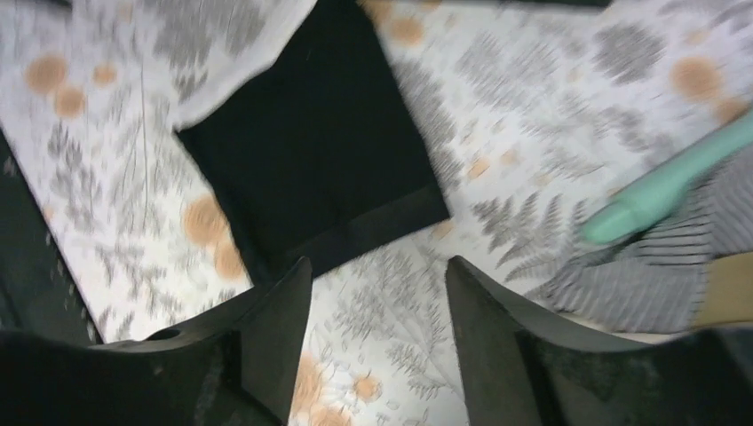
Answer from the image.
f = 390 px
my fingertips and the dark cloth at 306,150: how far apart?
It measures 19.0cm.
